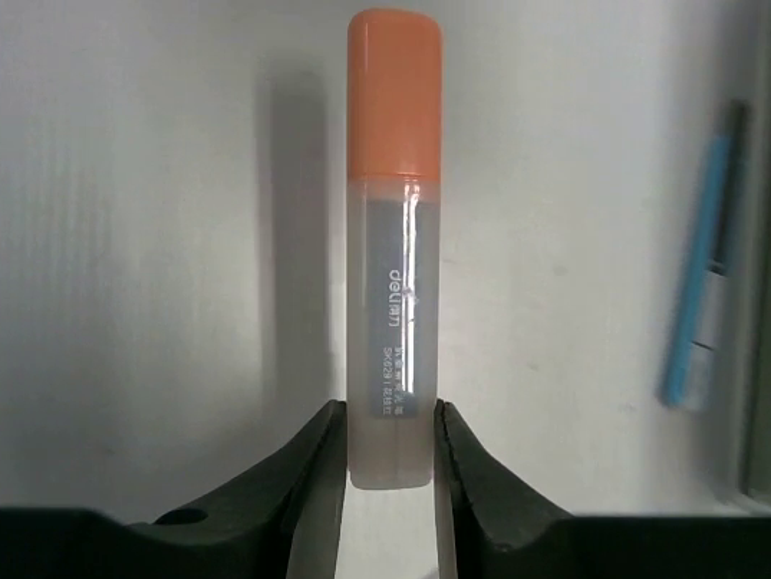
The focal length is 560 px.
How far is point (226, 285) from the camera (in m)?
0.19
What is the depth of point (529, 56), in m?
0.22
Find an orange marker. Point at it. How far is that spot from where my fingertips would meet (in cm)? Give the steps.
Where the fingertips would meet: pixel (391, 416), depth ≈ 14.9 cm
Orange marker: pixel (394, 244), depth ≈ 13.2 cm
Forward = object depth − fingertip depth = 13.2 − 14.9 = -1.7 cm
Right of the fingertips ≈ 0.1 cm
Down from the fingertips ≈ -4.2 cm
Straight-line distance = √(forward² + right² + down²) = √((-1.7)² + 0.1² + (-4.2)²) = 4.5 cm
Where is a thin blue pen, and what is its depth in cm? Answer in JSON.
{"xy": [698, 272], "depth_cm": 24.7}
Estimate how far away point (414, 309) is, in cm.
13.4
